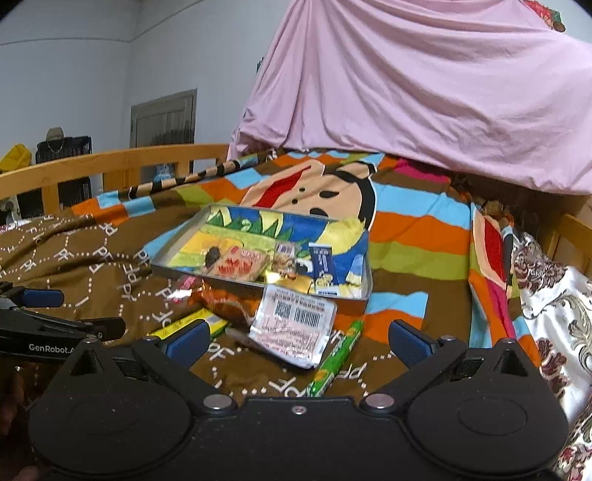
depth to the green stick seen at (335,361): 0.272 metres
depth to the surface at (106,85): 1.620 metres
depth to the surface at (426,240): 0.515 metres
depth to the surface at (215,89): 1.334 metres
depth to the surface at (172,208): 0.531 metres
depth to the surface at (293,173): 0.694 metres
